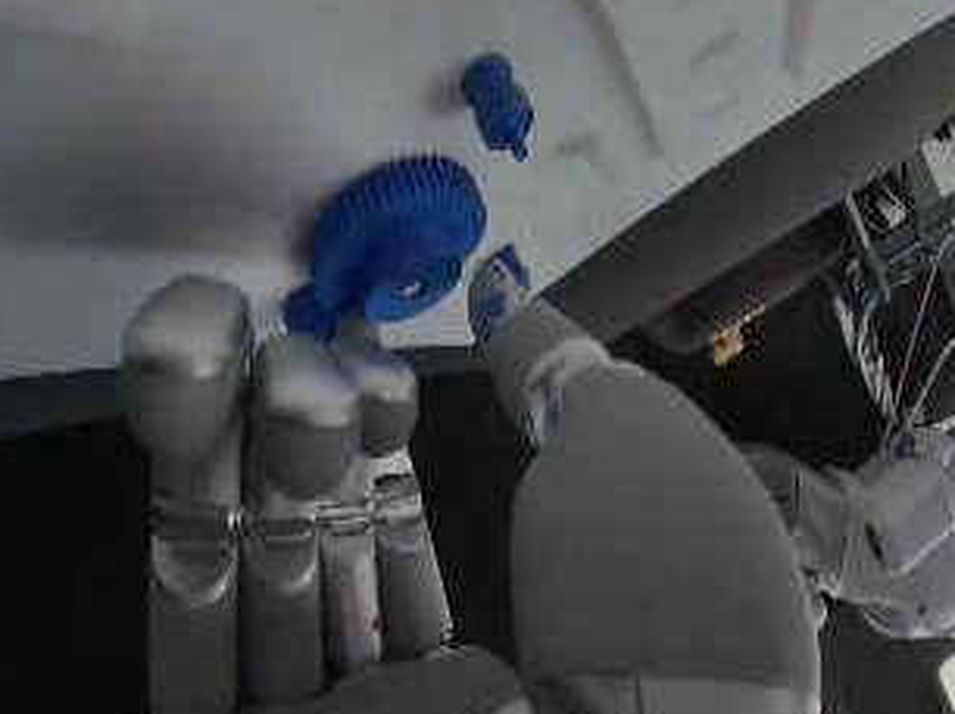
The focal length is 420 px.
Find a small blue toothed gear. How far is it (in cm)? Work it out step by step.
Pixel: (391, 235)
Edges: (304, 259), (484, 221)
Size in pixels = √((484 − 304)² + (259 − 221)²) = 184 px
True size ≈ 5.7 cm
Distance from the camera = focal length × true size ÷ size in pixels = 420 × 5.7 ÷ 184 = 13.0 cm
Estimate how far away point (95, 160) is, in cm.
6.2
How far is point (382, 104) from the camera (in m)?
0.089
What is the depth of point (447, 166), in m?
0.116
